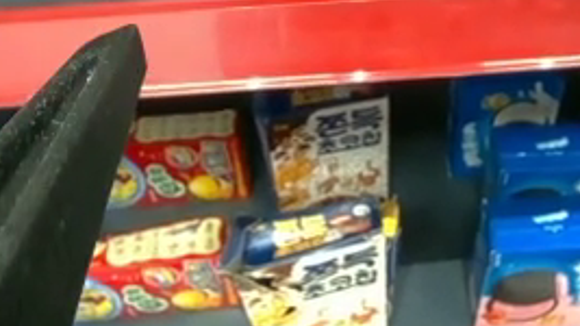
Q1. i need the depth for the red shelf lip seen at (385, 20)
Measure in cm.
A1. 29.0

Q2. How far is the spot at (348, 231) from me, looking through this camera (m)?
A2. 0.514

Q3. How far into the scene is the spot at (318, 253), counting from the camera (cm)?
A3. 50.7

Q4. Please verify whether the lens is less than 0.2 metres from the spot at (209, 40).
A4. no

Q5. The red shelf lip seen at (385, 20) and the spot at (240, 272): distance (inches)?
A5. 10.3

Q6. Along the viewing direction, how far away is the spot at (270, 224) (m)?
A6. 0.523

